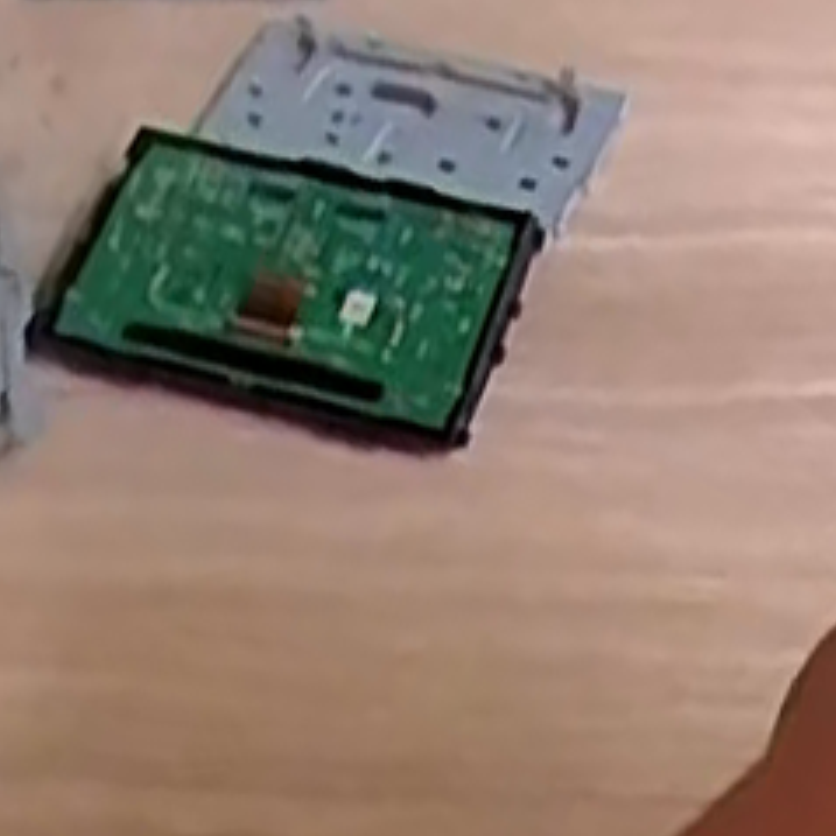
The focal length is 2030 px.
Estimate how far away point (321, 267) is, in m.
0.853
